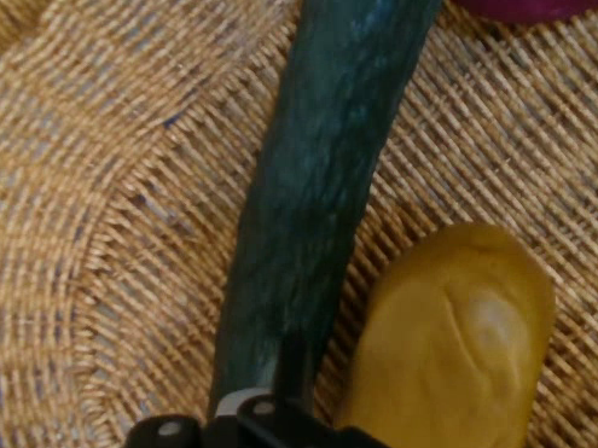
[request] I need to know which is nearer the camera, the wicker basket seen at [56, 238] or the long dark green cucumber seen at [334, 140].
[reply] The long dark green cucumber.
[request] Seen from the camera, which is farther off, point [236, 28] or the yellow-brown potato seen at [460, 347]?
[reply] Point [236, 28].
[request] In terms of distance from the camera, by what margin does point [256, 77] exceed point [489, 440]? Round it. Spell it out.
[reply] Eight centimetres.
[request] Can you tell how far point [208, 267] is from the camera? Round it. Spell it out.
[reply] Twenty-six centimetres.
